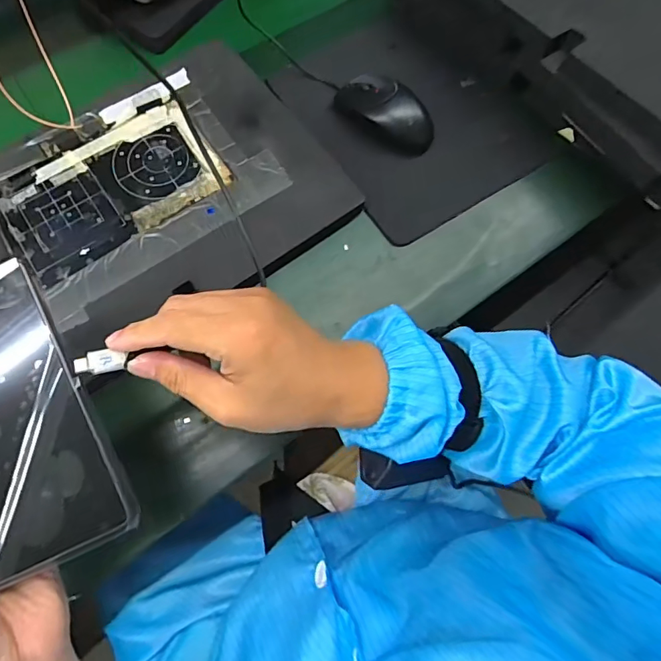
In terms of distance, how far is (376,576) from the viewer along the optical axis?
39.5cm

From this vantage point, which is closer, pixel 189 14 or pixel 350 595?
pixel 350 595

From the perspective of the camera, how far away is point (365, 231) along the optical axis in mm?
471

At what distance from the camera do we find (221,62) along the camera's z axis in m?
0.48

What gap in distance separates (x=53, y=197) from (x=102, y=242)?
7.1cm

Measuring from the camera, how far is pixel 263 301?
0.28 m

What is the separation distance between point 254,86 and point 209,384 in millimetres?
347

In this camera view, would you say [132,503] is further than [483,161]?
No

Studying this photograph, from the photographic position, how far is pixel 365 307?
0.45 meters

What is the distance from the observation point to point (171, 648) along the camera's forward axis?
1.543ft

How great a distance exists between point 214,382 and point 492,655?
19.5cm

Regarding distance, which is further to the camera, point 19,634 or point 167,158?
point 167,158

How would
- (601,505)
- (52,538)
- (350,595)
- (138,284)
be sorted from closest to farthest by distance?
(52,538), (601,505), (350,595), (138,284)

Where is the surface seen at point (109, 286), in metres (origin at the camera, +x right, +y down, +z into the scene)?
(-0.197, -0.039, 0.399)

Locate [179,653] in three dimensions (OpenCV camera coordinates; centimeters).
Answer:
(-14.4, 30.0, 46.6)

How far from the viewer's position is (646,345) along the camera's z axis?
2.188ft

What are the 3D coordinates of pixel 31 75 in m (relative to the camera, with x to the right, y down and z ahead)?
(-0.368, -0.313, 0.512)

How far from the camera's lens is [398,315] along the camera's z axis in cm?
32.8

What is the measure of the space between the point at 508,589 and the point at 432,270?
26.2 centimetres

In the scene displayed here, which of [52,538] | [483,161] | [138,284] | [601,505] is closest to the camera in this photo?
[52,538]

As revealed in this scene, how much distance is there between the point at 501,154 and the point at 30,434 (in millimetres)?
503

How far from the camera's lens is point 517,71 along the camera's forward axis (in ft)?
1.62

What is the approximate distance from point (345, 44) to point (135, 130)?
27.8 cm
